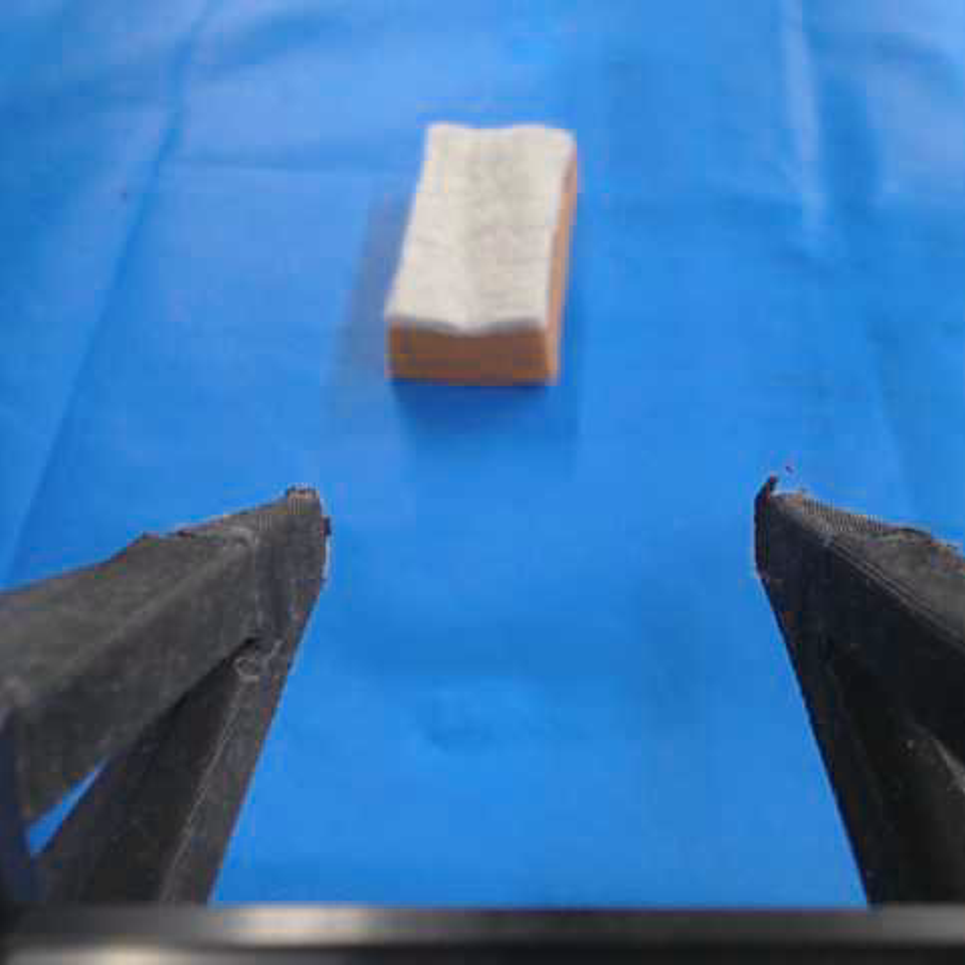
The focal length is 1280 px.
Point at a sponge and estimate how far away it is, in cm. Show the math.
Location: (475, 300)
Edges: (402, 245), (566, 261)
Span in pixels = sqrt((566 - 402)^2 + (261 - 245)^2) = 165 px
Actual span: about 5.7 cm
Distance from the camera = focal length * actual span / span in pixels = 1280 * 5.7 / 165 = 44.2 cm
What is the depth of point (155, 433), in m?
0.42
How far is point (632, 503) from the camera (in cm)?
40.2
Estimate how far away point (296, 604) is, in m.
0.16
